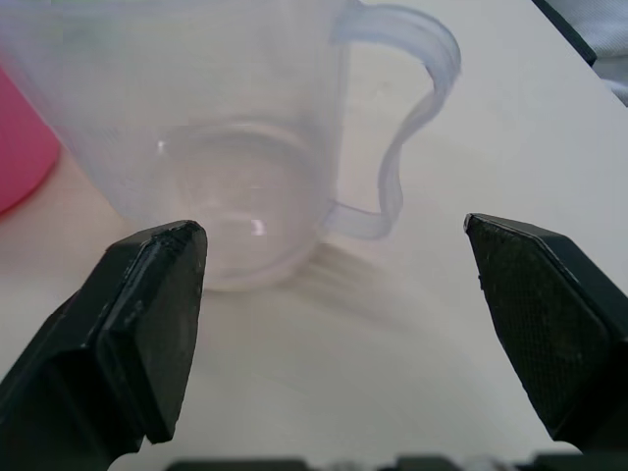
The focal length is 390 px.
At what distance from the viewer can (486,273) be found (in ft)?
0.297

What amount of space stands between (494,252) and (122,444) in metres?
0.082

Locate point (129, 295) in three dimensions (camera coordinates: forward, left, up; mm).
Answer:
(60, 29, -10)

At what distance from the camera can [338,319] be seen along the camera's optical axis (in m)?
0.140

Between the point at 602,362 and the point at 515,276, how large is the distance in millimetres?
22

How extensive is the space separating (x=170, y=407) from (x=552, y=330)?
0.224 feet

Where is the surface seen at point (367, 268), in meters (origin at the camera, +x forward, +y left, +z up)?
(0.150, -0.021, -0.014)

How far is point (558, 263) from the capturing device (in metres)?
0.066

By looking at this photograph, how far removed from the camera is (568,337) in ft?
0.203

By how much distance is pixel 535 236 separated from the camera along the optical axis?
0.246 ft

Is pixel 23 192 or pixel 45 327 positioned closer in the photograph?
pixel 45 327

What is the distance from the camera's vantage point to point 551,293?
0.215ft

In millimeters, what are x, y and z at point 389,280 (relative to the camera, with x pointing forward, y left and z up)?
(146, -28, -18)

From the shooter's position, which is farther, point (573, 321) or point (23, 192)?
point (23, 192)

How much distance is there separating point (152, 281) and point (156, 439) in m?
0.029

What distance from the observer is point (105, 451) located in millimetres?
62

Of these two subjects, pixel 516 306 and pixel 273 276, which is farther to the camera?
pixel 273 276

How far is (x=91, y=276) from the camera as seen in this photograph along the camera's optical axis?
64 mm

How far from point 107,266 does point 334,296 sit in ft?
0.302

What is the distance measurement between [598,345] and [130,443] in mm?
76

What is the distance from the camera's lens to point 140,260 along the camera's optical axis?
0.067m
